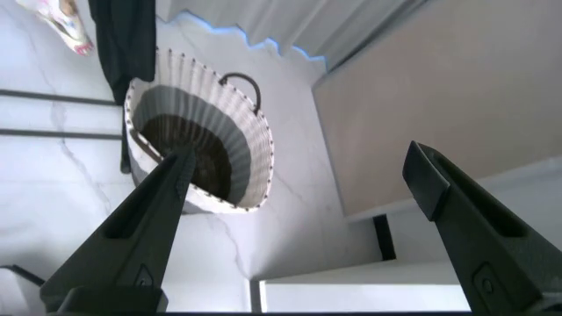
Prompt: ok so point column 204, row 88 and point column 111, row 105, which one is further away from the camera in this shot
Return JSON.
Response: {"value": "point column 111, row 105"}

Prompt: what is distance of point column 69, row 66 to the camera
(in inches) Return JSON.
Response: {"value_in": 42.9}

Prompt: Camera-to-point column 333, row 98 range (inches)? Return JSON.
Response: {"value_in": 61.9}

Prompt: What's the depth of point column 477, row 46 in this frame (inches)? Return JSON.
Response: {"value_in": 41.4}

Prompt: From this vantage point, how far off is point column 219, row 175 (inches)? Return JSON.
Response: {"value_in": 44.6}

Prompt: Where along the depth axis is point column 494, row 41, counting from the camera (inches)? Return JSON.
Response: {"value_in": 39.8}

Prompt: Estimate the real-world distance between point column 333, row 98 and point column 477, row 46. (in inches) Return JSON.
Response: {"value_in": 27.1}

